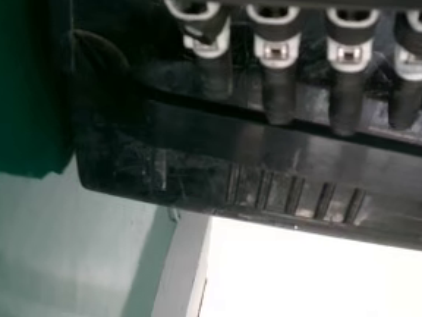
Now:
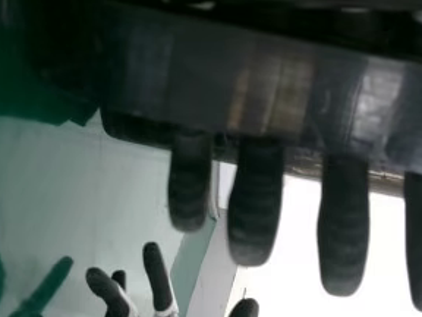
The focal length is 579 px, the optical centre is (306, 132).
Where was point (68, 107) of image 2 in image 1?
[61, 158]
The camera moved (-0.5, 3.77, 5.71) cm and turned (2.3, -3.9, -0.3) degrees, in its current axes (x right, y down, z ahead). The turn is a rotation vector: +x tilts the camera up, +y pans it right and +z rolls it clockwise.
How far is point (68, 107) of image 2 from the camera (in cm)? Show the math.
Same point in image 1: (61, 158)
Lens distortion: too large to triangulate
Depth ≈ 25.4 cm
